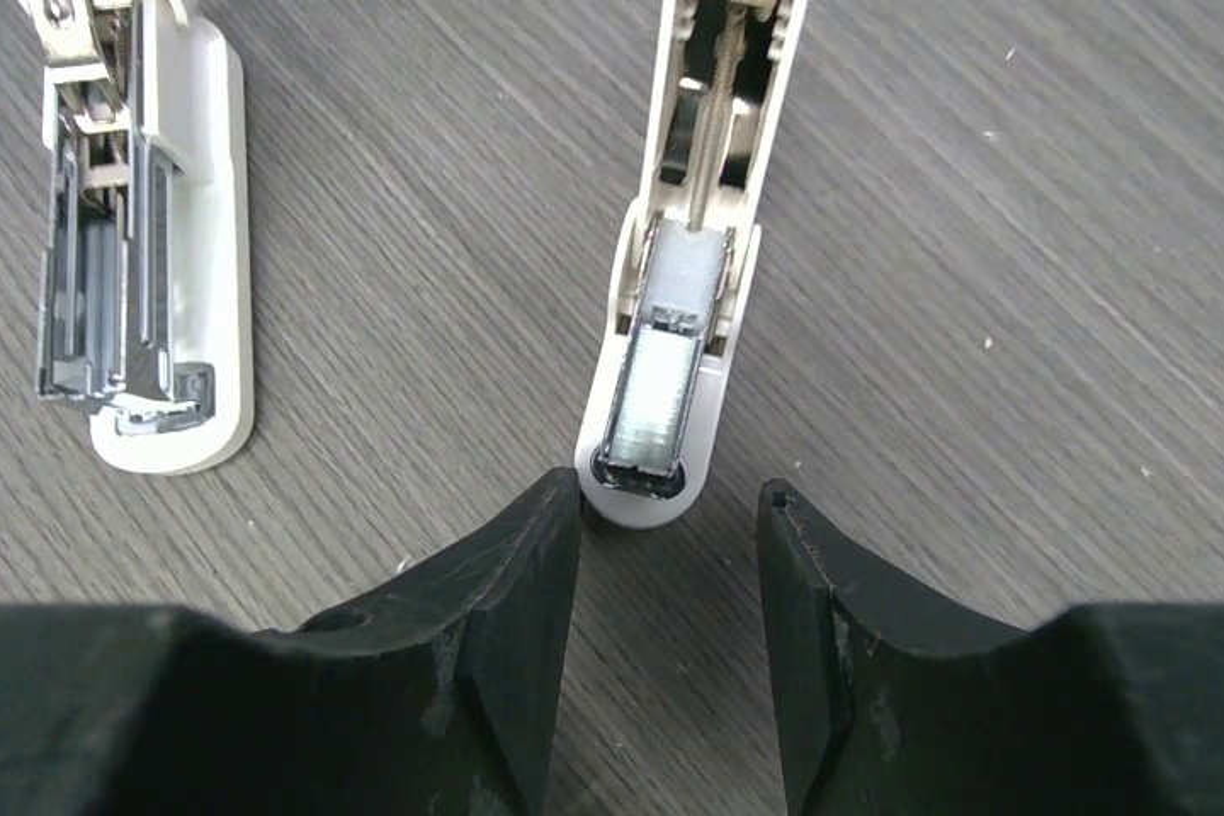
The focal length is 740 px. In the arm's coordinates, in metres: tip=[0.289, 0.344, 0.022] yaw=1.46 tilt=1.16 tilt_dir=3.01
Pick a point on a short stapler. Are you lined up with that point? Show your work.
Short stapler: at (670, 340)
Where the gripper would land if it went straight down: (665, 493)
Error right in the picture ≈ 0.000 m
Error up in the picture ≈ 0.029 m
Picture right, in the arm's axes = (cos(yaw), sin(yaw)) = (cos(1.46), sin(1.46)) = (0.111, 0.994)
Picture up, in the arm's axes = (-sin(yaw), cos(yaw)) = (-0.994, 0.111)
Move = error right × picture right + error up × picture up = 0.000 × (0.111, 0.994) + 0.029 × (-0.994, 0.111) = (-0.029, 0.003) m
Goal = tip + move = (0.289, 0.344) + (-0.029, 0.003) = (0.260, 0.347) m
Distance to move = √((-0.029)² + 0.003²) = 0.029 m
Lined up (within 0.02 m)? 0.029 ≥ 0.02, so no
